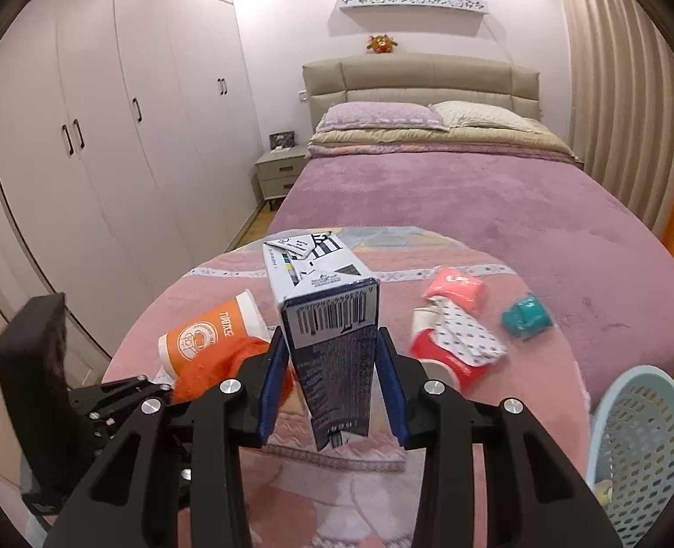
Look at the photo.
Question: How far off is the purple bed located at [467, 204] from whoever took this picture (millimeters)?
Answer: About 822 millimeters

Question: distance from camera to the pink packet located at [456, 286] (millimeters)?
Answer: About 270 millimeters

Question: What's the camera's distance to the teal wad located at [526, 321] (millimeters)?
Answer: About 220 millimeters

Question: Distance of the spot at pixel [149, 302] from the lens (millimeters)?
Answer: About 1051 millimeters

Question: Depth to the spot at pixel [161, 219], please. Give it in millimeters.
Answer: About 1124 millimeters

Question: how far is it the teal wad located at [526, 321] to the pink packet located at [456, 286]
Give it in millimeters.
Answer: About 87 millimeters

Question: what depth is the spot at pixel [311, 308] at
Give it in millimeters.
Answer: About 87 millimeters

